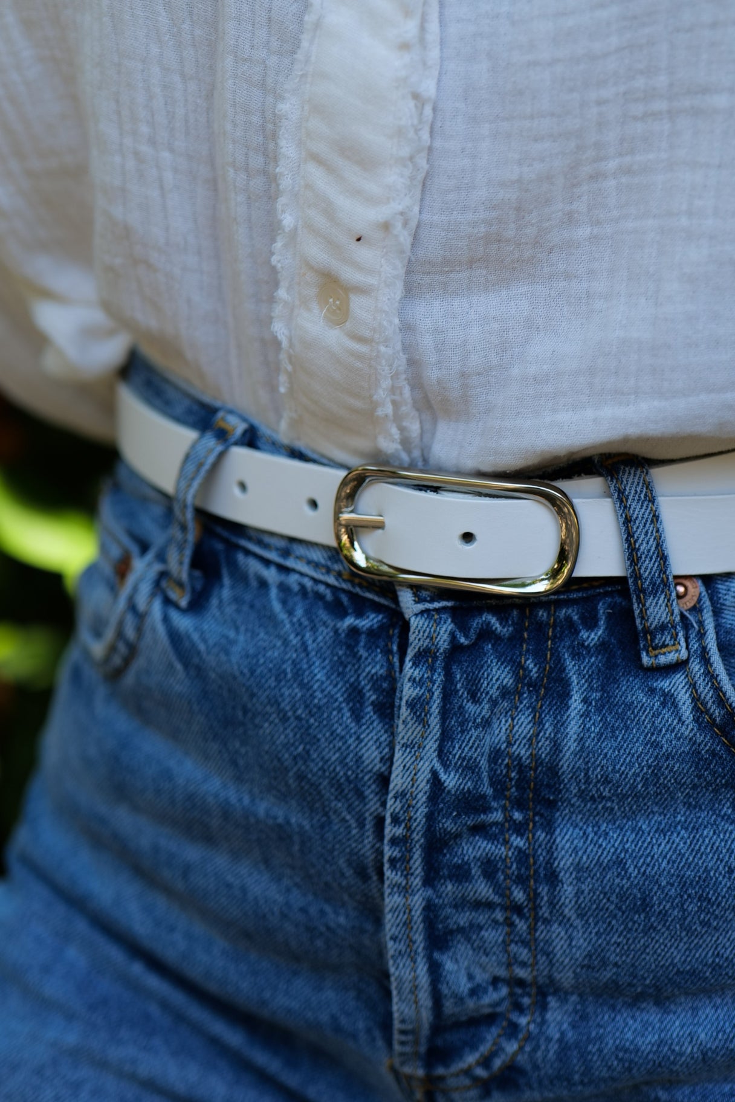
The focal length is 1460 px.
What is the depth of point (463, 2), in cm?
36.6
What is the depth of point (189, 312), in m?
0.440
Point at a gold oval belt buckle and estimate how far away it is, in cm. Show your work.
Position in the image: (466, 487)
Edges: (334, 513), (579, 542)
Apparent size = √((579 - 334)² + (542 - 513)²) = 247 px
True size ≈ 6.9 cm
Depth = focal length · true size / apparent size = 1460 · 6.9 / 247 = 40.8 cm
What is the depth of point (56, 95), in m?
0.460
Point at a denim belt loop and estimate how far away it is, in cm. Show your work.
Position in the image: (646, 561)
Edges: (624, 455), (668, 664)
Apparent size = √((668 - 624)² + (664 - 455)²) = 214 px
True size ≈ 5.9 cm
Depth = focal length · true size / apparent size = 1460 · 5.9 / 214 = 40.3 cm
